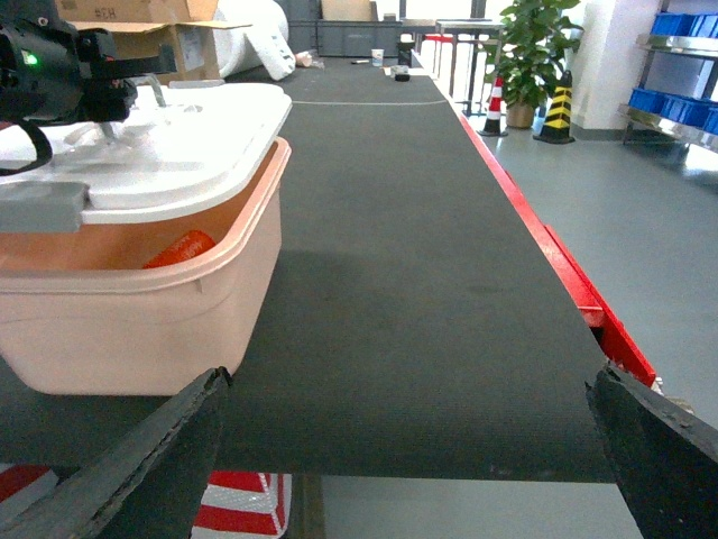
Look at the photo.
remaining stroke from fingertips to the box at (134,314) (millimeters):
179
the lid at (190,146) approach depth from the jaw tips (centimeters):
26.6
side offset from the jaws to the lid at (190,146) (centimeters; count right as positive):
-14.7
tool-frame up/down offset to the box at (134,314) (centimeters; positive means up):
-10.8
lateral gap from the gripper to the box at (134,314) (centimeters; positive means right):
-17.4
